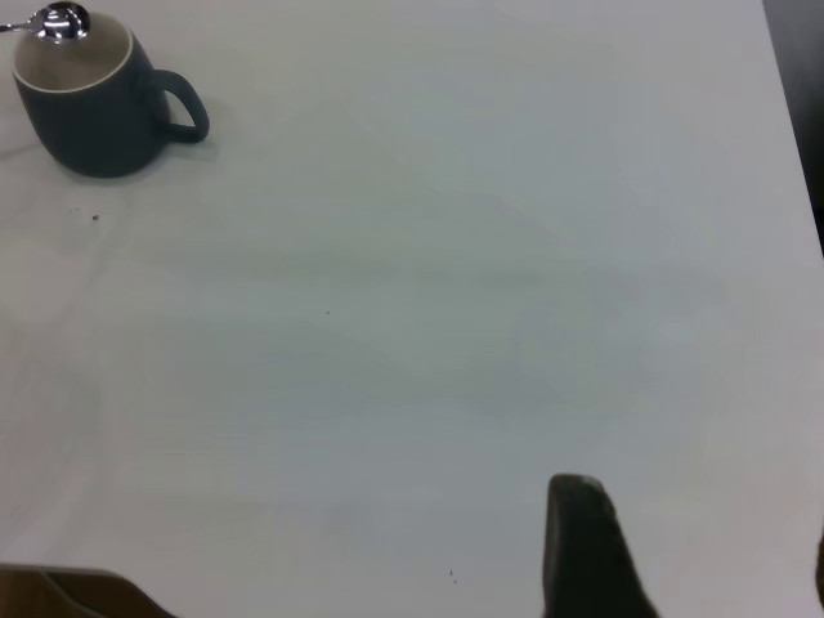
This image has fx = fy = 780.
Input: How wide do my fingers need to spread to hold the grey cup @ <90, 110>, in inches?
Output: 3.7 inches.
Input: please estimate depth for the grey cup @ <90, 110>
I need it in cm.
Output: 52.0 centimeters.
